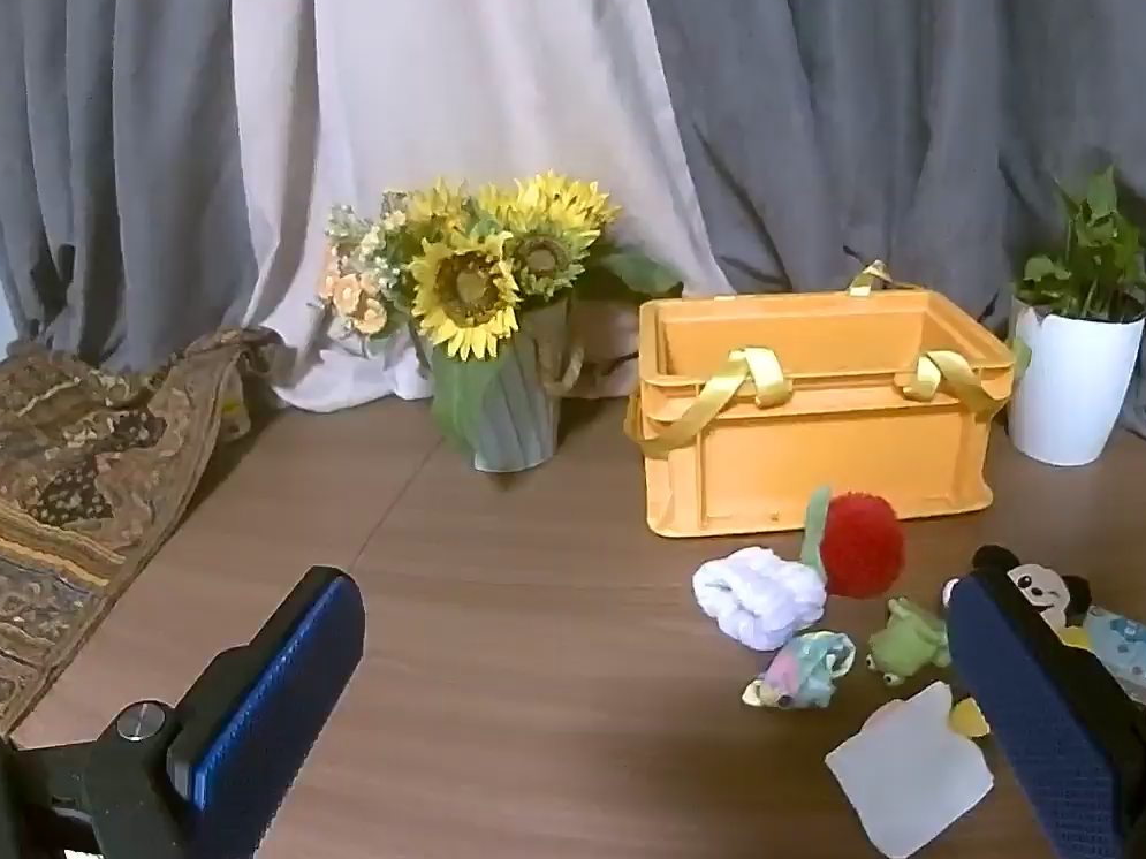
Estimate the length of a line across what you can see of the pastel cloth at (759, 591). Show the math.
Actual size ≈ 6.3 cm
Endpoints: (722, 629), (790, 561)
Size in the image = √((790 − 722)² + (629 − 561)²) = 96 px
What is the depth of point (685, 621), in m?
0.466
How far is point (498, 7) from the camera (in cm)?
63.3
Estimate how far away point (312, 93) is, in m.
0.691
